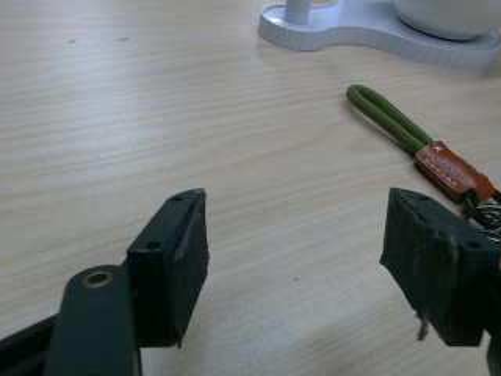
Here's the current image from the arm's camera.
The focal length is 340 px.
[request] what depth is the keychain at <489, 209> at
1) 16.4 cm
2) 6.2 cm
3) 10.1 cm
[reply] 1
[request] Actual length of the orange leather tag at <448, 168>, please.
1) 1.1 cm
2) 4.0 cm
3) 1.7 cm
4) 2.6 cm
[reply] 2
